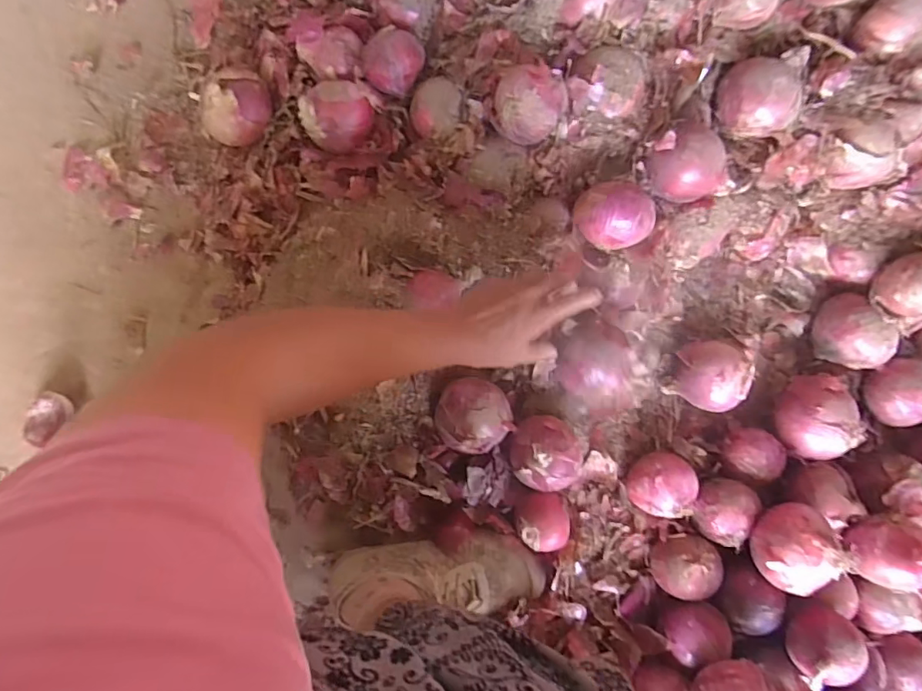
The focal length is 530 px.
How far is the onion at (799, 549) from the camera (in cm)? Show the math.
Edges: (767, 510), (823, 587)
Actual size ~ 11.0 cm
Apparent size = sqrt((823 - 767)**2 + (587 - 510)**2) = 95 px
Distance from the camera = focal length * actual size / apparent size = 530 * 11.0 / 95 = 61.4 cm
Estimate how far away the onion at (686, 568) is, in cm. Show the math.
Edges: (648, 569), (724, 569)
Actual size ~ 9.3 cm
Apparent size = 724 - 648 = 76 px
Distance from the camera = focal length * actual size / apparent size = 530 * 9.3 / 76 = 64.9 cm
